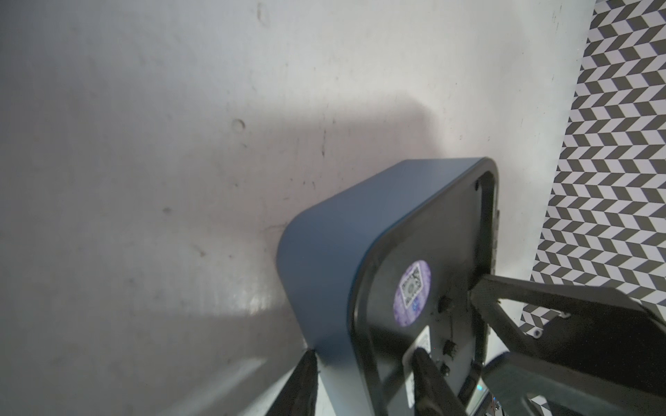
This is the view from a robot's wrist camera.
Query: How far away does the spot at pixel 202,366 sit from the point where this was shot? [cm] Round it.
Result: 7 centimetres or so.
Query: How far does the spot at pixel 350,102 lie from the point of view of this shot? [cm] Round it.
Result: Around 10 centimetres.
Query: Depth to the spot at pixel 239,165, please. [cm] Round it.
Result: That's 7 centimetres.
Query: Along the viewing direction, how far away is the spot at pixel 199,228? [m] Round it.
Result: Maybe 0.07 metres.
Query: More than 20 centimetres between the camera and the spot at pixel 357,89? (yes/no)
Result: no
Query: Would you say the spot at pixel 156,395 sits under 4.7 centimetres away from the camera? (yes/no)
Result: no
